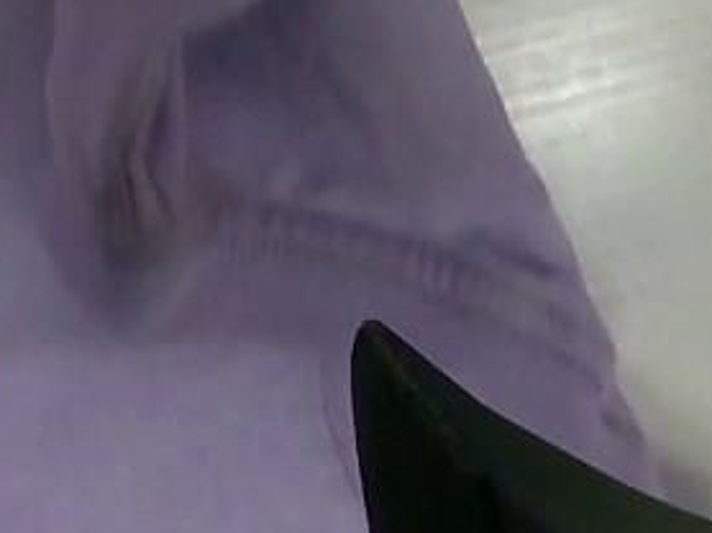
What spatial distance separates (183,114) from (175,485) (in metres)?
0.084

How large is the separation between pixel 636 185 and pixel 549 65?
34mm

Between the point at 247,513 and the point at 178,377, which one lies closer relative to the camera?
the point at 178,377

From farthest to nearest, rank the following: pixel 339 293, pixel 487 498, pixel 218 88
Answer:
pixel 339 293, pixel 218 88, pixel 487 498

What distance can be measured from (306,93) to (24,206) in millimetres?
52

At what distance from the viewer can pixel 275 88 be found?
0.563 feet

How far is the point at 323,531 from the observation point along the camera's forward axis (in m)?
0.229

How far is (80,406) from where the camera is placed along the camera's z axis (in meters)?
0.193

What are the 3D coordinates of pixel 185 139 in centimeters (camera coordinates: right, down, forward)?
(-2.9, -2.2, 16.9)

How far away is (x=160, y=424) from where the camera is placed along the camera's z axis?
201 millimetres

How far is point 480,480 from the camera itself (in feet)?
0.300

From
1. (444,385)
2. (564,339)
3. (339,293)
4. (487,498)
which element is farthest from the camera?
(564,339)

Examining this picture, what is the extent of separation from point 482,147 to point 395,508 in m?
0.091

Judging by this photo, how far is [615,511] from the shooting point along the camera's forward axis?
0.281ft

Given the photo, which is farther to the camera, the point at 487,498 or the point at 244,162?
the point at 244,162

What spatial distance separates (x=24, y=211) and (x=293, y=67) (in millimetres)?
52

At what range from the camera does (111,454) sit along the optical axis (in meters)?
0.201

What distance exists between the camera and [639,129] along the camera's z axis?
0.197 meters

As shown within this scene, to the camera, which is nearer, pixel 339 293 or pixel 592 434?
pixel 339 293

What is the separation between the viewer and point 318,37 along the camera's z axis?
0.552ft

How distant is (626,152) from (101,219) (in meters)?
0.100

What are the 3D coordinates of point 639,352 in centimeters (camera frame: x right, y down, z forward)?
(5.9, 1.8, 22.8)

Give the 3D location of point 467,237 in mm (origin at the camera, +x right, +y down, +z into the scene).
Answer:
(21, -6, 197)
